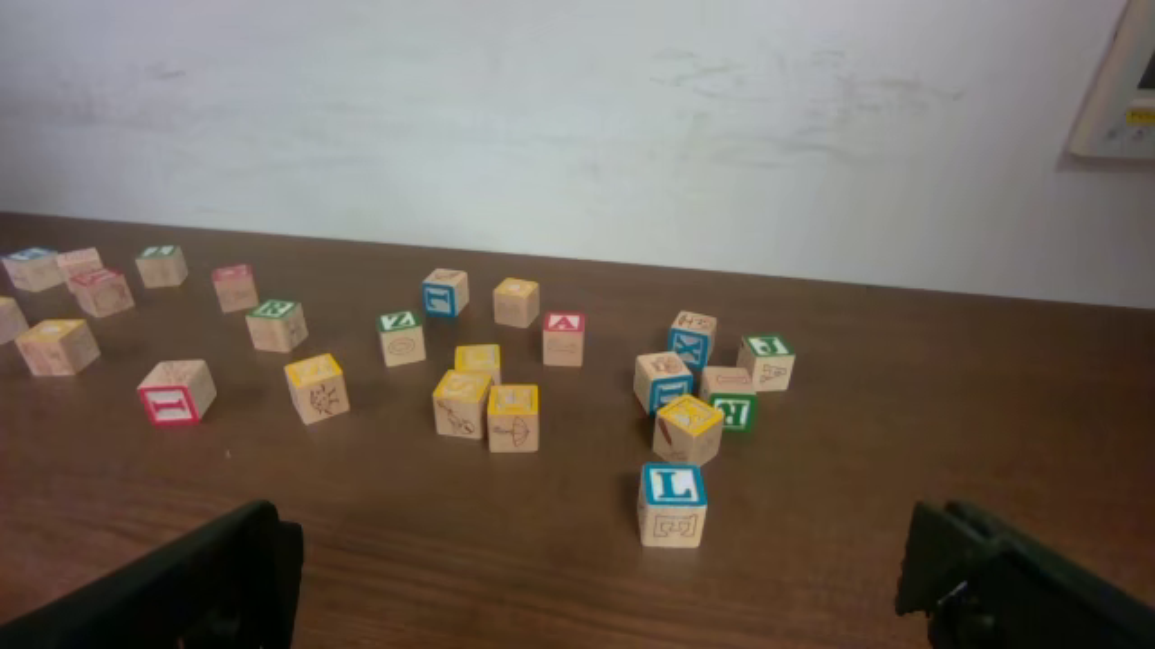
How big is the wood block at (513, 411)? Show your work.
Real size ≈ 4.0 cm
Endpoints: (513, 386), (513, 451)
Apparent size = 451 − 386 = 65 px
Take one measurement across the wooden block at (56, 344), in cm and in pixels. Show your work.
Real size ≈ 4.3 cm
Endpoints: (45, 322), (71, 373)
Apparent size = √((71 − 45)² + (373 − 322)²) = 57 px
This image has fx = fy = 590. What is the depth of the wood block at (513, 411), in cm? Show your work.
Depth = focal length × real size / apparent size = 590 × 4.0 / 65 = 36.3 cm
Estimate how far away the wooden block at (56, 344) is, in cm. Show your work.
Depth = focal length × real size / apparent size = 590 × 4.3 / 57 = 44.5 cm
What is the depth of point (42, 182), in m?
0.70
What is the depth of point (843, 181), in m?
0.55
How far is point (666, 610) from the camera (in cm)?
27.3
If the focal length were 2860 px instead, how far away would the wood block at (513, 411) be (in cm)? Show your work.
Depth = focal length × real size / apparent size = 2860 × 4.0 / 65 = 176.0 cm
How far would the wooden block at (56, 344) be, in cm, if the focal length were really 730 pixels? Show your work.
Depth = focal length × real size / apparent size = 730 × 4.3 / 57 = 55.1 cm
